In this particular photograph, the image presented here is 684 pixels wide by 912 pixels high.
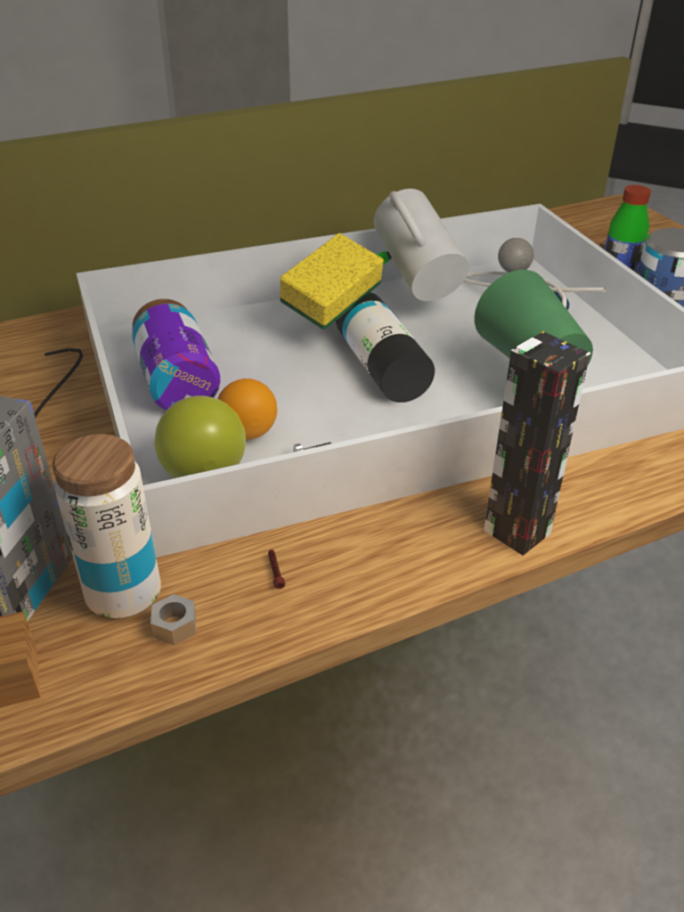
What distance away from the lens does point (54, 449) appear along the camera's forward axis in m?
0.833

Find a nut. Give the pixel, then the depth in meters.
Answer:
[175, 628], 0.638 meters

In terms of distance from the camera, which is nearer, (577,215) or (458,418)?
(458,418)

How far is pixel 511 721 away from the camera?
148.6 centimetres

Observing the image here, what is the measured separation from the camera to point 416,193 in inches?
38.87

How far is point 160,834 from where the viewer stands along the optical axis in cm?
132.5

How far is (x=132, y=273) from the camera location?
0.979 m

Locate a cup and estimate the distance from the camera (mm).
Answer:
[525,313], 807 mm

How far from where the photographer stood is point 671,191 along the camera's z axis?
3381mm

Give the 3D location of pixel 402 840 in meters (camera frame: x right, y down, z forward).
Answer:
(0.093, 0.596, 1.320)

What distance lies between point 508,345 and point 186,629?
1.337ft

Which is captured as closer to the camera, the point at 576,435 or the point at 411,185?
the point at 576,435

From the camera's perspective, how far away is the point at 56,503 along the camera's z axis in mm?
677

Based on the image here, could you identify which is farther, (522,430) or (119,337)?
(119,337)

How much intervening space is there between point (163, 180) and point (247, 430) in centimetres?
43.0

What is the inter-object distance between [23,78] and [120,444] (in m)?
2.764

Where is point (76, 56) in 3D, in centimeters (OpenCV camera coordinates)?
(-90.5, -136.1, 289.7)

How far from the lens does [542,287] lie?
2.725ft

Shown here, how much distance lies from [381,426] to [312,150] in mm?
469
